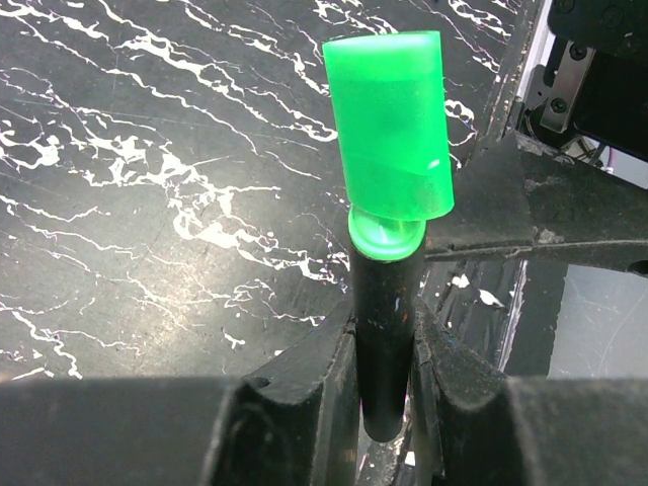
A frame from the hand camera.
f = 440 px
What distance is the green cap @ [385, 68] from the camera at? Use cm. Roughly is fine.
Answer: Around 7 centimeters.
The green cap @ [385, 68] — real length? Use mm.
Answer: Around 39 millimeters.
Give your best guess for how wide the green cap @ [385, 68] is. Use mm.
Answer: Around 19 millimeters.
